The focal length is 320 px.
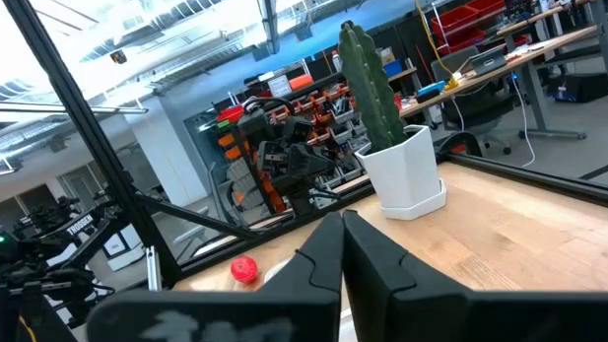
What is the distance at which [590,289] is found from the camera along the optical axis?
0.938 ft

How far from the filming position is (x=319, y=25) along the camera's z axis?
16.600 ft

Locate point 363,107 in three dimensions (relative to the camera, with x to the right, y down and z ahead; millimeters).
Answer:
(105, -112, 564)

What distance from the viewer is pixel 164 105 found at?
5099 mm

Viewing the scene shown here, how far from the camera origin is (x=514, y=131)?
3193mm

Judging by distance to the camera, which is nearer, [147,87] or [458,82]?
[458,82]

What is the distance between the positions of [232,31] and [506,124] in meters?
3.735

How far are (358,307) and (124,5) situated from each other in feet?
13.887

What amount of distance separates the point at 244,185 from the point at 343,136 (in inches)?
44.25

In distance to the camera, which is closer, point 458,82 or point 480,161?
point 480,161

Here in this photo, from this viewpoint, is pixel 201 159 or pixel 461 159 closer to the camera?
pixel 461 159

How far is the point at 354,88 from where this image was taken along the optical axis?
0.562 meters

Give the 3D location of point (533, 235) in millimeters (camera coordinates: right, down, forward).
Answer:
(283, 79, 386)

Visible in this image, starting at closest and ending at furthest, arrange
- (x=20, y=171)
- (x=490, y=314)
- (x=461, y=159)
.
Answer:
(x=490, y=314) → (x=461, y=159) → (x=20, y=171)

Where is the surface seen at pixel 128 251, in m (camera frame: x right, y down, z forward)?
(-2.719, 1.253, 4.961)

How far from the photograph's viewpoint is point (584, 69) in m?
3.380

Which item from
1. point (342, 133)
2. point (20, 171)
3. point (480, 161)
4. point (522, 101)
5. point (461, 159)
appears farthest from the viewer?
point (20, 171)

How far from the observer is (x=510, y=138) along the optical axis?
3.138 metres

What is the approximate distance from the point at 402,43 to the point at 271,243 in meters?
4.456

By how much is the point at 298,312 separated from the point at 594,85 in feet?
14.059

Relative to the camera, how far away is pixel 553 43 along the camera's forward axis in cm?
244.1

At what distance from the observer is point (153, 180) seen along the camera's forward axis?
5.211 m

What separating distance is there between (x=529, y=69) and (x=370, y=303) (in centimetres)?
338.7
